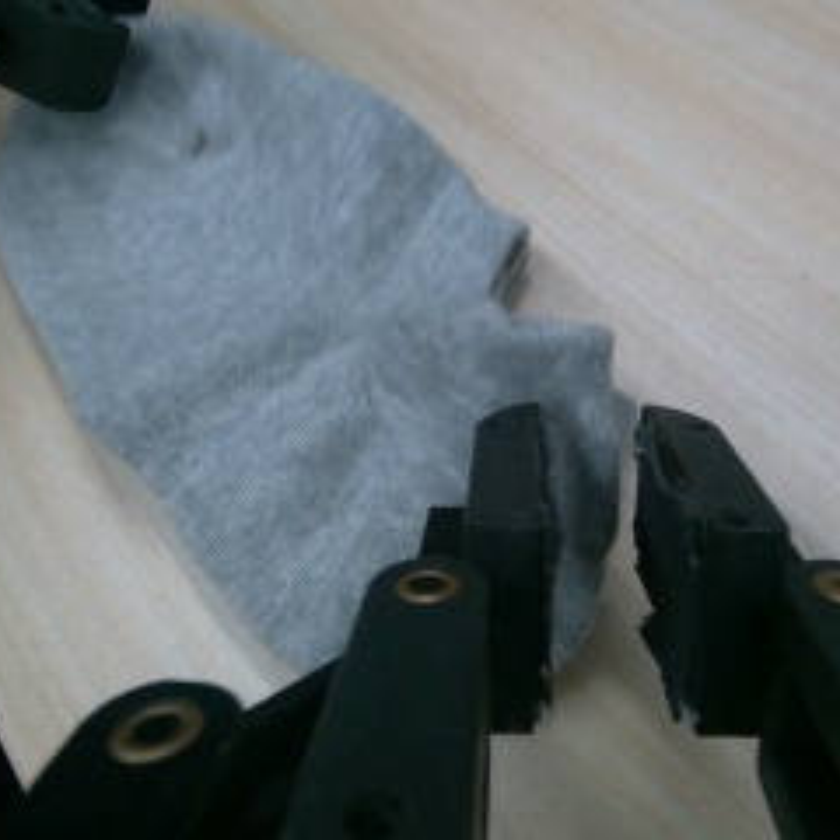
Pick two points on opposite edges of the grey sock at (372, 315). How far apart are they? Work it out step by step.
Actual span: about 8.2 cm
Edges: (159, 492), (496, 213)
Apparent span = sqrt((496 - 159)^2 + (492 - 213)^2) = 438 px
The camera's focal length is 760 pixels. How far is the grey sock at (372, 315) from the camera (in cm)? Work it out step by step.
Depth = focal length * actual span / apparent span = 760 * 8.2 / 438 = 14.2 cm
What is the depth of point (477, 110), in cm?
17.4
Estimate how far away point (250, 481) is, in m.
0.126
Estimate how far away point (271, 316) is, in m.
0.146
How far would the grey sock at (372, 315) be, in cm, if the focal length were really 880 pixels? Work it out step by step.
Depth = focal length * actual span / apparent span = 880 * 8.2 / 438 = 16.5 cm
